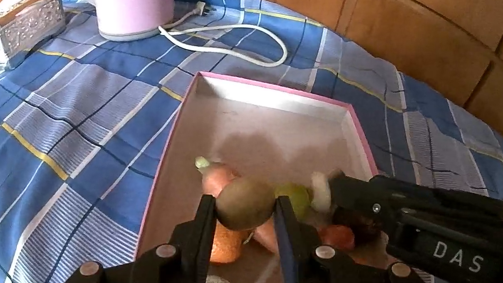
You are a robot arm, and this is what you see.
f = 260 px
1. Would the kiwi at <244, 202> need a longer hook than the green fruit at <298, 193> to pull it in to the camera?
No.
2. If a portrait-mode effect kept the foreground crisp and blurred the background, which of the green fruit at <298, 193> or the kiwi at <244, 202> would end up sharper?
The kiwi.
